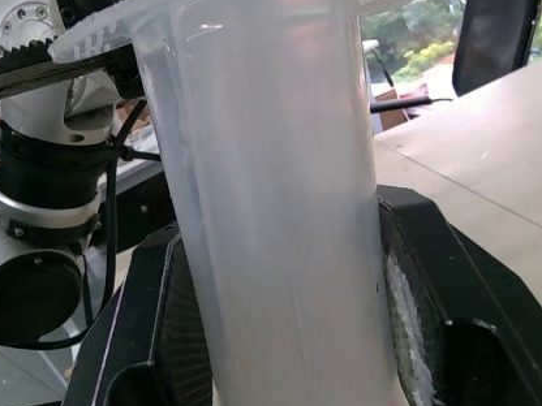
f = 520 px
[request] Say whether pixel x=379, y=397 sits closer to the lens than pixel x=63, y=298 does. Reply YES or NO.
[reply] YES
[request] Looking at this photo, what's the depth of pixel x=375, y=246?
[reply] around 8.1 centimeters
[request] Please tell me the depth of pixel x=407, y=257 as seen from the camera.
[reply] around 7.1 centimeters
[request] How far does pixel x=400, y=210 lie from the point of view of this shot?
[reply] around 7.9 centimeters
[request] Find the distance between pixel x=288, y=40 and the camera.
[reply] around 6.9 centimeters
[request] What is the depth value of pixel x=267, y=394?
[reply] around 8.2 centimeters
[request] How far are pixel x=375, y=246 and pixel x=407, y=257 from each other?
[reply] around 0.9 centimeters
